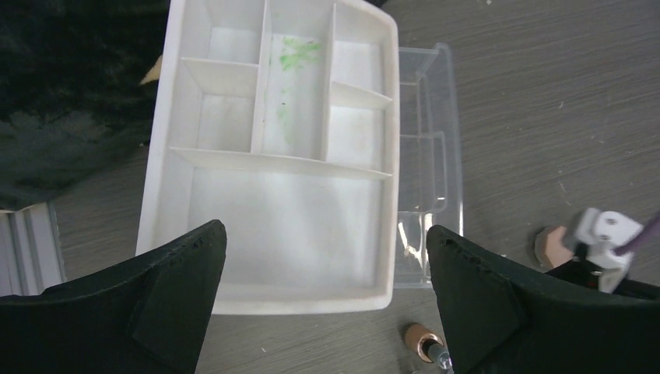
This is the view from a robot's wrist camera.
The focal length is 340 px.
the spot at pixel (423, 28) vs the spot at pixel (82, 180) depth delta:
97 mm
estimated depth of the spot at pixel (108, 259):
435 mm
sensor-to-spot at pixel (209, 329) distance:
439 mm
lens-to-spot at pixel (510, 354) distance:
80 mm
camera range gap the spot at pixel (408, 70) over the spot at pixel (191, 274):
235 mm
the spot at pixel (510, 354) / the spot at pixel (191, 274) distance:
95 mm
